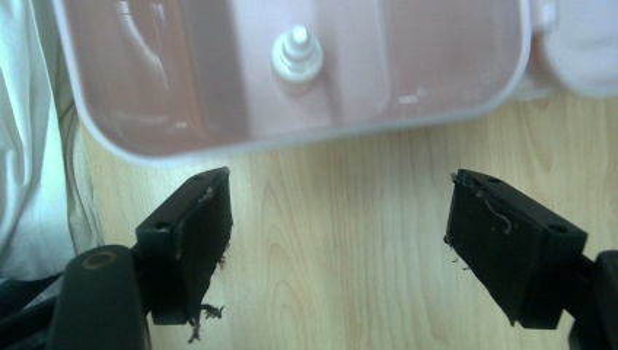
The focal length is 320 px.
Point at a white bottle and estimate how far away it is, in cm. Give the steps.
Pixel: (296, 47)
Edges: (277, 79), (316, 40)
Size in pixels = √((316 - 277)² + (79 - 40)²) = 55 px
Actual size ≈ 4.0 cm
Distance = focal length · actual size / size in pixels = 320 · 4.0 / 55 = 23.3 cm
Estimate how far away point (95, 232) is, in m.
0.28
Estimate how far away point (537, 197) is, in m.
0.26
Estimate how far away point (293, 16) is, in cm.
22.5
